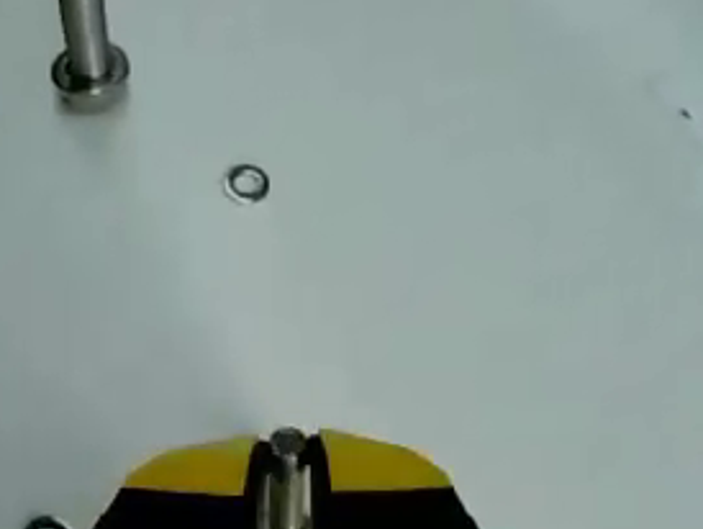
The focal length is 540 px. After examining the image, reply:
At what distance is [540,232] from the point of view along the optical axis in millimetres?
247

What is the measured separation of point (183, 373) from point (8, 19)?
227 millimetres

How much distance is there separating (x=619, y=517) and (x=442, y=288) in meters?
0.127

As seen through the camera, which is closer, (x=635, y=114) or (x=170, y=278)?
(x=170, y=278)

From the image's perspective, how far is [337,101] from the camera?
0.257 metres

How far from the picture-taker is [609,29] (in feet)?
1.214

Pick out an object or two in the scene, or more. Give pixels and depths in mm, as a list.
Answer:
- table (514,224): 245 mm
- threaded stud (85,34): 188 mm

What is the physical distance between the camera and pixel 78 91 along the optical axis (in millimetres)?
204

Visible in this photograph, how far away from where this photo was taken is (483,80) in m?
0.293

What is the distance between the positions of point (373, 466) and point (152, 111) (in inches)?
7.63

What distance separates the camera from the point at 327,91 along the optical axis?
260 millimetres

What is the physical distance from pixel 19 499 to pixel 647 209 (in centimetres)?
32.3

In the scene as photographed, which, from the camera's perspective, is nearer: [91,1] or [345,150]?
[91,1]

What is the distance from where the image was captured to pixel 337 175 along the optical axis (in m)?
0.235

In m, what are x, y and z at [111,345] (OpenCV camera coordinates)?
(-0.083, 0.030, 0.176)

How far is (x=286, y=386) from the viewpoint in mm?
186

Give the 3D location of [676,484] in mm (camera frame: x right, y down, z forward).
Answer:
(150, 103, 200)
